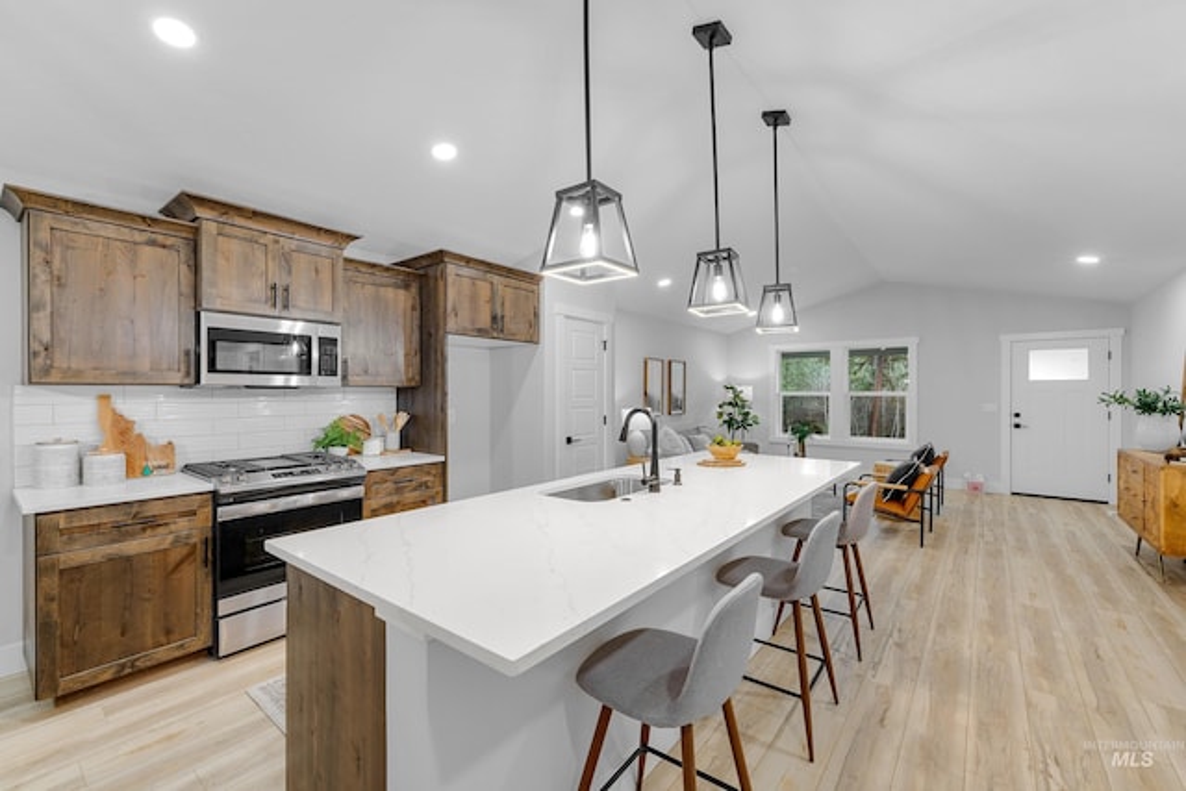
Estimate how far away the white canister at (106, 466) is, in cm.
276.2
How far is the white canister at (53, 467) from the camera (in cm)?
267.2
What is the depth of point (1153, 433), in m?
4.379
